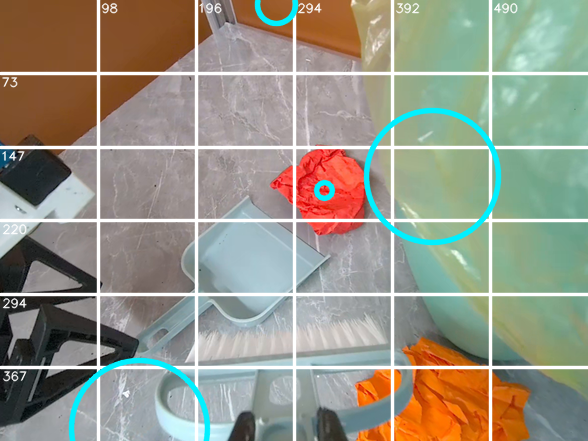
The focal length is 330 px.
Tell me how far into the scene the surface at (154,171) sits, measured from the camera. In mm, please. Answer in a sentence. From the lens, the surface at (154,171) is about 480mm away.
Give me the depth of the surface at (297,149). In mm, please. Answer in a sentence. Measured from the camera, the surface at (297,149) is 451mm away.
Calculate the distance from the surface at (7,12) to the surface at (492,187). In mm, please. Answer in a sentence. The real-world distance between the surface at (7,12) and the surface at (492,187) is approximately 643mm.
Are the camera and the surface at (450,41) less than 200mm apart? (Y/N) Y
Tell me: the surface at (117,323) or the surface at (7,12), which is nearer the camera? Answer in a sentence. Between the surface at (117,323) and the surface at (7,12), the lens is nearest to the surface at (117,323).
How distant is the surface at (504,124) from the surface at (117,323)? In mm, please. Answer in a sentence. The surface at (117,323) and the surface at (504,124) are 385mm apart.
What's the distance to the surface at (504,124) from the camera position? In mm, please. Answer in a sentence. The depth at the surface at (504,124) is 80mm.
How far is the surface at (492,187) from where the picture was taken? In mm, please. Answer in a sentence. The range from the camera to the surface at (492,187) is 88mm.
